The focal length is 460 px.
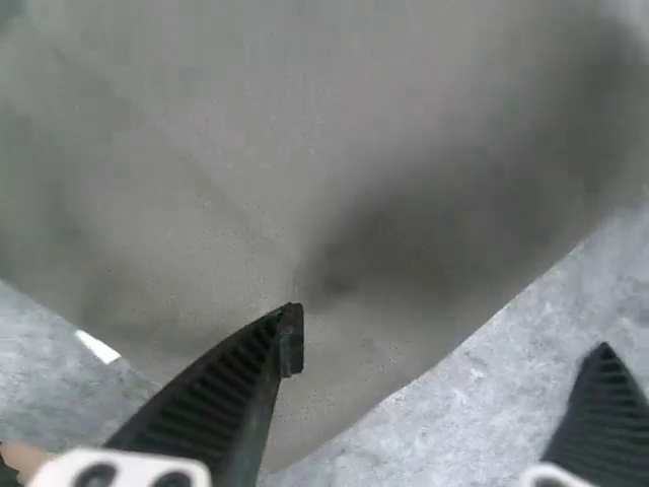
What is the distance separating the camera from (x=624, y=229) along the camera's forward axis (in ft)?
0.489

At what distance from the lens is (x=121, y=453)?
73 mm

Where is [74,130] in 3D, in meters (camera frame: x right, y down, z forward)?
(-0.078, -0.034, 0.138)

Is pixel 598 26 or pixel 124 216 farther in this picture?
pixel 124 216

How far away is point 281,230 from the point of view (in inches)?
5.96

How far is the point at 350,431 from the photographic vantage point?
193 mm

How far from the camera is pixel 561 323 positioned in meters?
0.166

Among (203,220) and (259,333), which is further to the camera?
(203,220)

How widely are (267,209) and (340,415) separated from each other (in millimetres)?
94

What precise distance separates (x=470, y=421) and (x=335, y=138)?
13.0 cm

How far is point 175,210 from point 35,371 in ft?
0.307

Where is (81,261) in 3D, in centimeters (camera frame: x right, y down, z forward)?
(-8.7, 0.6, 15.8)

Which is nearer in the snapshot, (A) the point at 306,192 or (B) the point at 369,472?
(A) the point at 306,192

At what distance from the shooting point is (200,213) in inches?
5.87

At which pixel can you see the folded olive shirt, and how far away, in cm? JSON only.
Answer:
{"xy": [305, 152], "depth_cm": 13.9}

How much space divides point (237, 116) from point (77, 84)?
0.046m

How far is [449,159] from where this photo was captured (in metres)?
0.140

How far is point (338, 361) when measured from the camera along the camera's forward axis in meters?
0.176
